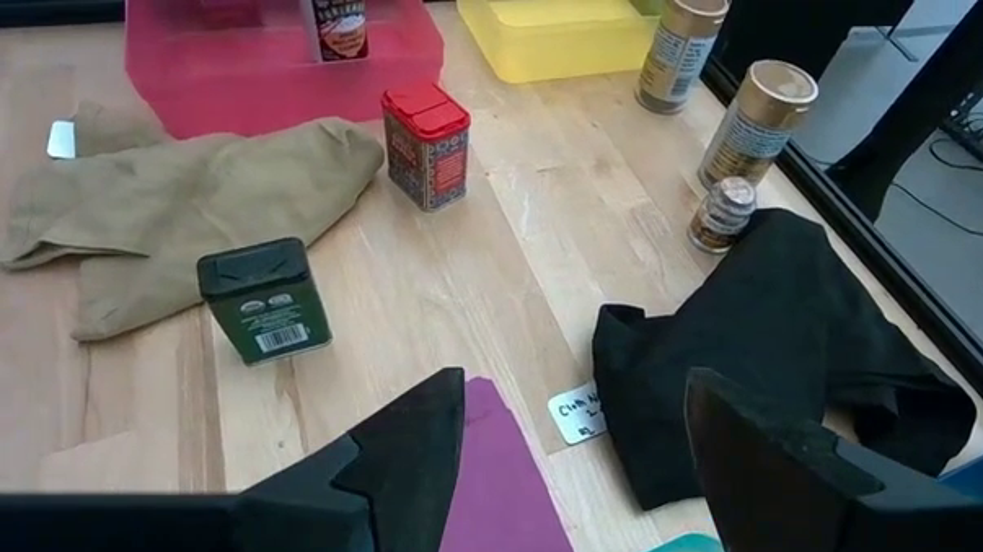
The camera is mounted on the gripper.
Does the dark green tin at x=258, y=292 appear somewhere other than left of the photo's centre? no
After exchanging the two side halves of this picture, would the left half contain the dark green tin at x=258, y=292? no
